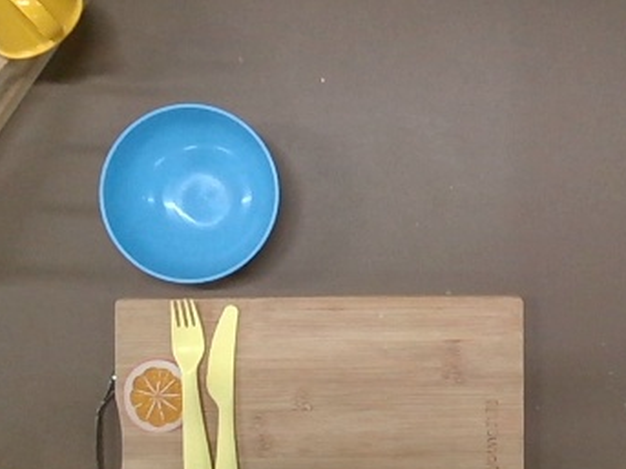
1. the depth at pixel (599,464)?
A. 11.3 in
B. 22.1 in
B. 22.1 in
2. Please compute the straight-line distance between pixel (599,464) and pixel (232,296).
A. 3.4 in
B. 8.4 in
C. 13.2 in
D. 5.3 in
C. 13.2 in
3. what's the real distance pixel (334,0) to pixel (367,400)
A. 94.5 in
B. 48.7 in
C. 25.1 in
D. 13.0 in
D. 13.0 in
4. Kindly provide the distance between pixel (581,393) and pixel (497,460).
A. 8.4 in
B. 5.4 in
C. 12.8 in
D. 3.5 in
D. 3.5 in
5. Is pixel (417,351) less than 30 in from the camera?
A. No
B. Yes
B. Yes
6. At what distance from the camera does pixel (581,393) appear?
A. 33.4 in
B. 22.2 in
B. 22.2 in
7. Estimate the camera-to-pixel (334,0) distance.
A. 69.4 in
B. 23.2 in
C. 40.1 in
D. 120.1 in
B. 23.2 in
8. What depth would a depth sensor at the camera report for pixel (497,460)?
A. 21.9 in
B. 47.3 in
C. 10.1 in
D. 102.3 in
A. 21.9 in
